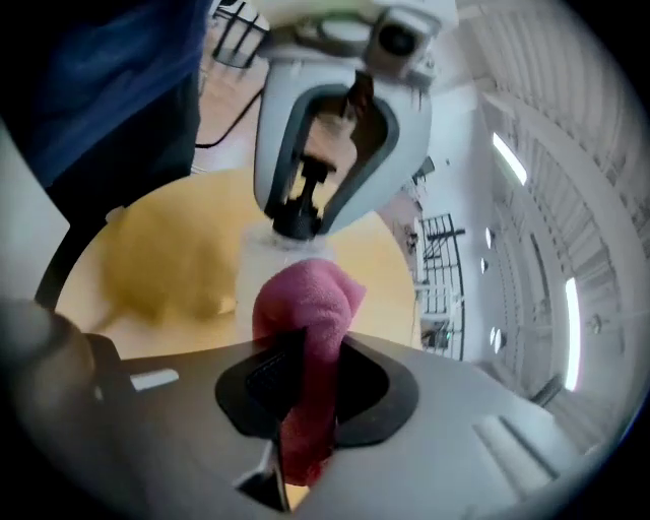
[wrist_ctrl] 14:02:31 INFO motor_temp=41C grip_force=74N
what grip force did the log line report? 74 N
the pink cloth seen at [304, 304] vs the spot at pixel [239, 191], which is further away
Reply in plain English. The farther one is the spot at pixel [239, 191].
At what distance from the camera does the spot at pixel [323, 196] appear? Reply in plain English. I'd say 29.2 cm.
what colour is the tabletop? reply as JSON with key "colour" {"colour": "yellow"}
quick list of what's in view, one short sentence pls A pink cloth, a round table, robot gripper parts, someone in dark clothing, a black metal rack and ceiling lights.
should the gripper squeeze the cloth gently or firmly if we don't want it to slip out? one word Firmly
